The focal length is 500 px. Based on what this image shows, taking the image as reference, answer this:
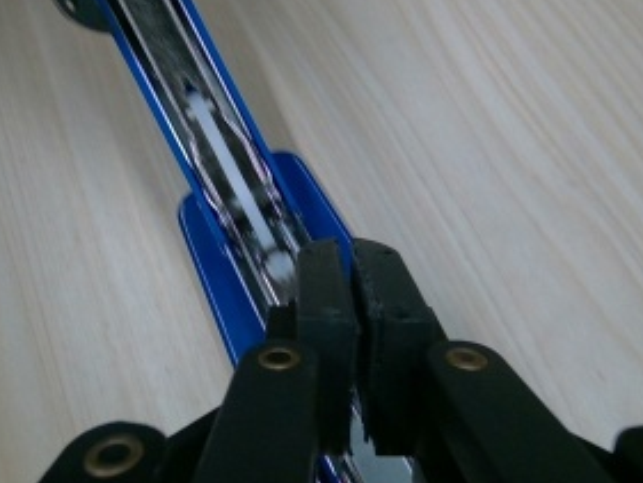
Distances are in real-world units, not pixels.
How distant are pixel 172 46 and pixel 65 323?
10.0 centimetres

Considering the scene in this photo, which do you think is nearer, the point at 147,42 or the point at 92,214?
the point at 147,42

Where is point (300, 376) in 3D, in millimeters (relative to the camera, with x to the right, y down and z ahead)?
(-3, 18, 66)

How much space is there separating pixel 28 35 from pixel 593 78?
230 millimetres

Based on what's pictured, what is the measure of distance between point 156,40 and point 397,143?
9.0 centimetres

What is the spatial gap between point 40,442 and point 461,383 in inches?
5.97

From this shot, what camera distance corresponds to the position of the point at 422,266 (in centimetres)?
17.2

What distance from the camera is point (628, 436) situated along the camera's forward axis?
0.060m

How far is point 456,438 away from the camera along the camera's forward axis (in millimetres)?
61

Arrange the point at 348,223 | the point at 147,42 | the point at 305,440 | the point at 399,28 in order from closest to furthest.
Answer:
the point at 305,440 → the point at 147,42 → the point at 348,223 → the point at 399,28

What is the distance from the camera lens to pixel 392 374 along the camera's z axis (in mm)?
77

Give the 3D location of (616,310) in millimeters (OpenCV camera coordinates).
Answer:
(97, 23, 166)

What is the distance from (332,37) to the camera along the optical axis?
202 mm

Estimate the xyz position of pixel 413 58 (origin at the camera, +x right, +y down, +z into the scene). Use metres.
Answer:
(0.036, -0.072, 0.197)

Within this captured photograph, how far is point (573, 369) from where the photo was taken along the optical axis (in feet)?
0.528

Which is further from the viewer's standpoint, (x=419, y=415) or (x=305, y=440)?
(x=419, y=415)

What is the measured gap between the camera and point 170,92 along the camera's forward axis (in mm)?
145

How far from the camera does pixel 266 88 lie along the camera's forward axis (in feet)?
0.641

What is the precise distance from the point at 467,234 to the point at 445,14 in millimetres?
93

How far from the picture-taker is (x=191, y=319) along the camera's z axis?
16.9 cm

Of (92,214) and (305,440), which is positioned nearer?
(305,440)

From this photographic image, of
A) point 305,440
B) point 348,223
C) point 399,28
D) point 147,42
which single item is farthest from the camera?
point 399,28

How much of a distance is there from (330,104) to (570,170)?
3.57 inches
